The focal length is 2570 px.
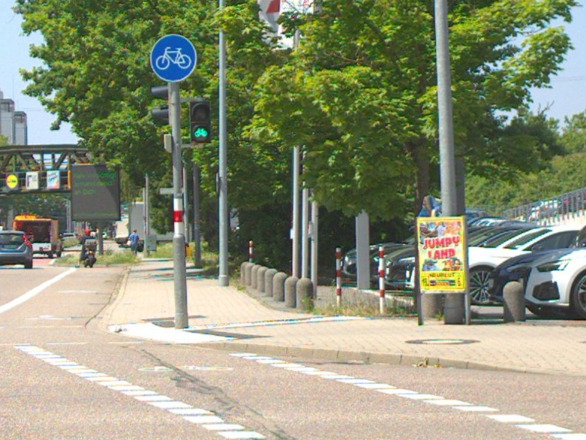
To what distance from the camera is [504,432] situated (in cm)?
1675

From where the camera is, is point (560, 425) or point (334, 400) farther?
point (334, 400)

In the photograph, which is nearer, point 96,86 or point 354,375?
point 354,375

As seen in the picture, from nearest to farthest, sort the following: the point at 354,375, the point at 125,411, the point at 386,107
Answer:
the point at 125,411
the point at 354,375
the point at 386,107

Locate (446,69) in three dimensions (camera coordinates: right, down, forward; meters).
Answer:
(2.04, -1.99, 34.39)

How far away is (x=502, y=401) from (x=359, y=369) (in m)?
4.59

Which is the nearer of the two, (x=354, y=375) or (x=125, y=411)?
(x=125, y=411)

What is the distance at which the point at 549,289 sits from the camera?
3034 cm

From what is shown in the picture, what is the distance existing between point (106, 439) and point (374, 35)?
17658 millimetres

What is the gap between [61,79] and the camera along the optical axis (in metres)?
78.6

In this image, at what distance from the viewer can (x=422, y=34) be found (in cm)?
3265

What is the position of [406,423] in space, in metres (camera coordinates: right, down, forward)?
(0.76, 1.36, 17.31)

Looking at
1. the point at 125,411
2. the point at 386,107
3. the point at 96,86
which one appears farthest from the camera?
the point at 96,86

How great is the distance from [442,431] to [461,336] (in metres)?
11.1

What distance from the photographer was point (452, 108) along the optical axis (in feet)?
106

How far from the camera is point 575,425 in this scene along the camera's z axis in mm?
17250

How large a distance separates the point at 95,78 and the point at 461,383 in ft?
152

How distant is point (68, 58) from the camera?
68491 mm

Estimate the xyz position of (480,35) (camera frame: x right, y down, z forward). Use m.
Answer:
(2.40, -2.34, 33.02)

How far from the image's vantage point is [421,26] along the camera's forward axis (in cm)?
3260

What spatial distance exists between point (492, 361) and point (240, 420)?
285 inches

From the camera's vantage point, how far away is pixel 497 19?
33340mm

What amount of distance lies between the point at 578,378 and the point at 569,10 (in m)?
10.7
